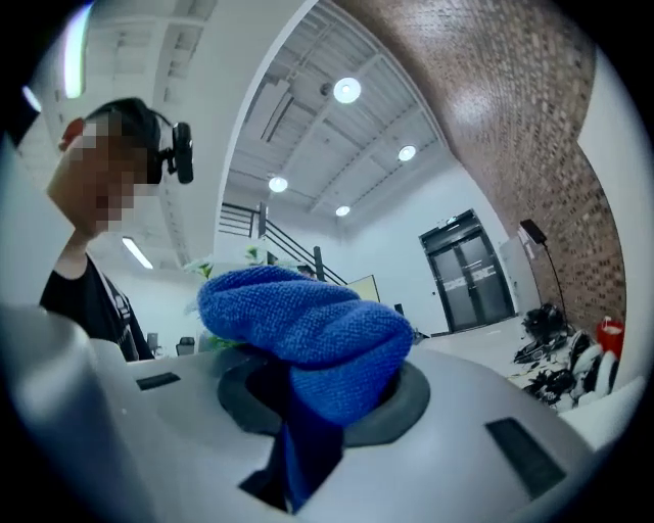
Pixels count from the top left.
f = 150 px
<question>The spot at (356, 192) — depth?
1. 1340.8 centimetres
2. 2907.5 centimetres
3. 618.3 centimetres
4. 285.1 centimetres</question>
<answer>3. 618.3 centimetres</answer>
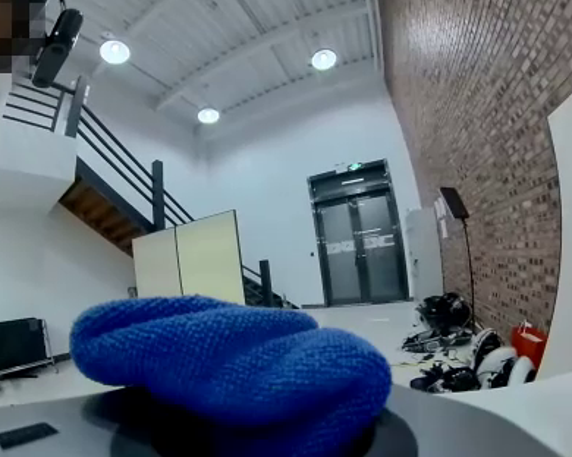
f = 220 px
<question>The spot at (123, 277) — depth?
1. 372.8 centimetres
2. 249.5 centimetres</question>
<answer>1. 372.8 centimetres</answer>
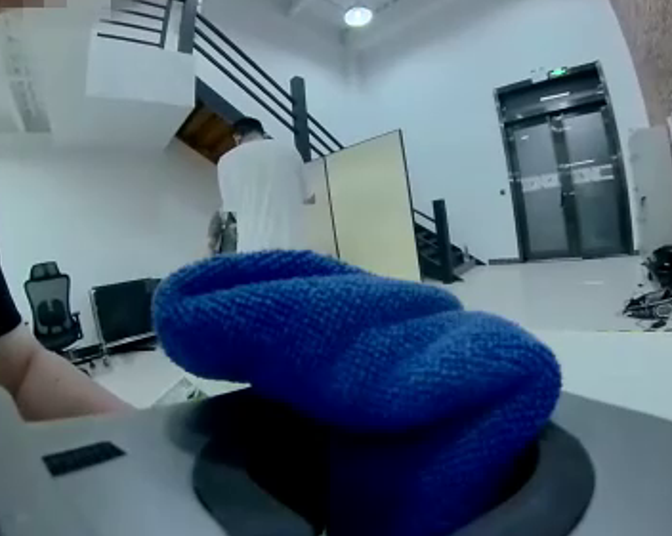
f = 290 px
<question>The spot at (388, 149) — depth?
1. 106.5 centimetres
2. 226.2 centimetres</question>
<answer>2. 226.2 centimetres</answer>
